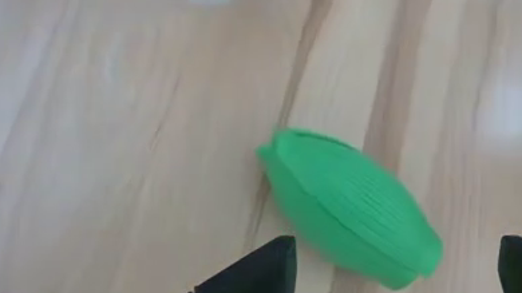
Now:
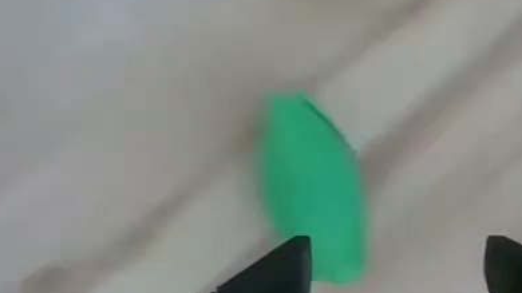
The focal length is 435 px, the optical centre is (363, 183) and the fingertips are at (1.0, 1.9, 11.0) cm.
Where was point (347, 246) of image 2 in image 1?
[416, 229]
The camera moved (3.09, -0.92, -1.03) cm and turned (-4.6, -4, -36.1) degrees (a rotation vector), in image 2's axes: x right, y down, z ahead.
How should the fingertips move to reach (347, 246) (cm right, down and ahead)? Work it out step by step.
Match in image 1: (416, 229)
Lens distortion: small
Corrected for the turn = (416, 229) rotated by (4.6, 4, 36.1) degrees = (418, 228)
Parallax in x = 418 − 347 = 71 px
Pixels from centre = 418 − 363 = 55 px
Depth = (focal length × move right − pixels from centre × move ahead) ÷ parallax = (435 × 3.09 − 55 × (-1.03)) ÷ 71 = (1344.15 − (-56.65)) ÷ 71 = 1400.8 ÷ 71 = 19.7 cm
Right of the camera = (x − centre x) × depth ÷ focal length = (347 − 363) × 19.7 ÷ 435 = -0.7 cm
Down from the camera = (y − centre y) × depth ÷ focal length = (246 − 183) × 19.7 ÷ 435 = 2.9 cm
From the fingertips = (right, down, depth) − fingertips = (-0.7, 2.9, 19.7) − (1.0, 1.9, 11.0) = (-1.7, 1.0, 8.7) cm
If I closed now, would that point be between the fingertips? no
